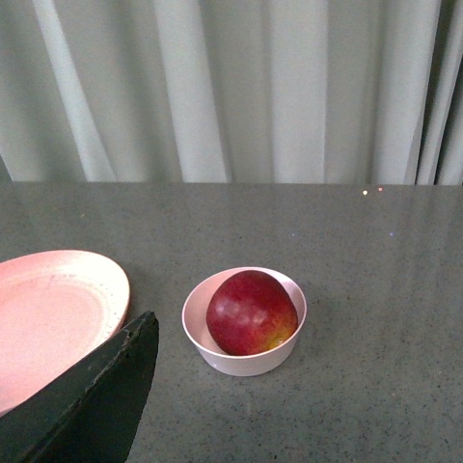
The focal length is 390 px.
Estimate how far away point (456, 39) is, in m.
0.543
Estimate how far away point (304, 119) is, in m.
0.641
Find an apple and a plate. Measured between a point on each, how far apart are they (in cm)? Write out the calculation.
Apple: at (252, 317), depth ~ 34.3 cm
Plate: at (50, 306), depth ~ 44.2 cm
Gap across the image ~ 24.3 cm
Depth gap = 44.2 - 34.3 = 9.9 cm
Distance = sqrt(gap across the image**2 + depth gap**2) = sqrt(24.3**2 + 9.9**2) = 26.2 cm
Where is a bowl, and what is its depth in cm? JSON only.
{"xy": [237, 366], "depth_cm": 35.1}
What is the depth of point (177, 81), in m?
0.626
